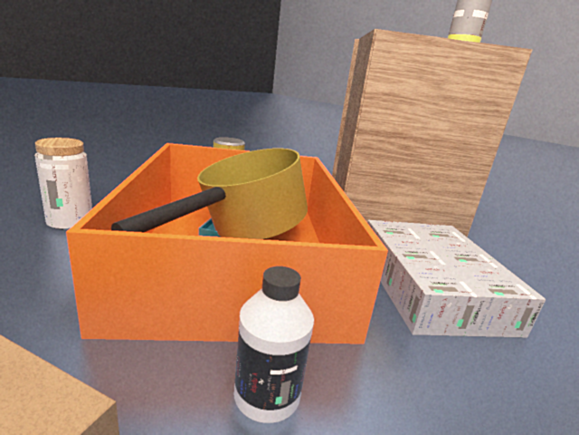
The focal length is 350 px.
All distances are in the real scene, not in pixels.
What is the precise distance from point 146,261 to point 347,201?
26.9cm

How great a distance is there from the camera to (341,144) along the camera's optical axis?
2.526 ft

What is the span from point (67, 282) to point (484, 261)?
0.558m

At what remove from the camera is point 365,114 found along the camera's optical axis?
1.963 ft

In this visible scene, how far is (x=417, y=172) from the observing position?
0.634 meters

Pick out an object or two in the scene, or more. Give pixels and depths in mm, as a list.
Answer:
- bottle [272,348]: 260 mm
- box [452,284]: 422 mm
- pot [239,202]: 505 mm
- jar [63,181]: 520 mm

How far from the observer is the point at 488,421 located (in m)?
0.317

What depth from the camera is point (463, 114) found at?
0.593 meters

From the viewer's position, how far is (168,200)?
68.7cm

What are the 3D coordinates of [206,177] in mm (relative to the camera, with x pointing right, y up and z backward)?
(-142, 69, -595)

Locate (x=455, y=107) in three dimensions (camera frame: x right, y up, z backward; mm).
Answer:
(283, 187, -589)

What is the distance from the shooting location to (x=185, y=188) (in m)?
0.703

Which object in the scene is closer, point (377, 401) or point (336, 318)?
point (377, 401)

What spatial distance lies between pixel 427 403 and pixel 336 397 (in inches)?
3.43

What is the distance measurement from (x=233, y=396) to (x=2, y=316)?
26.6 cm

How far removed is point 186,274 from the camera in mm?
334

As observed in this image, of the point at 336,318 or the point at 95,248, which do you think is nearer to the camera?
the point at 95,248

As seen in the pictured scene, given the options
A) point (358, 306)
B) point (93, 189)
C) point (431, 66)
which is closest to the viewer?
point (358, 306)
